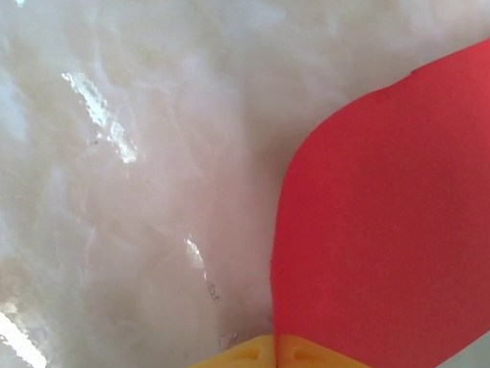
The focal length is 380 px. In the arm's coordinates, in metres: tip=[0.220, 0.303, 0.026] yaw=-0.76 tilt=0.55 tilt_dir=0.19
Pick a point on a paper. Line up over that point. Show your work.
Paper: pixel (430, 219)
Where the gripper would land: (257, 331)
Error right in the image ≈ 0.061 m
Error up in the image ≈ 0.032 m
Image right, in the arm's axes = (cos(yaw), sin(yaw)) = (cos(-0.76), sin(-0.76)) = (0.725, -0.689)
Image up, in the arm's axes = (-sin(yaw), cos(yaw)) = (0.689, 0.725)
Move = error right · image right + error up · image up = 0.061 · (0.725, -0.689) + 0.032 · (0.689, 0.725) = (0.066, -0.019) m
Goal = tip + move = (0.220, 0.303) + (0.066, -0.019) = (0.286, 0.284) m
Length of the move = √(0.066² + (-0.019)²) = 0.069 m
Lined up before the move (within 0.02 m)? 0.069 ≥ 0.02, so no
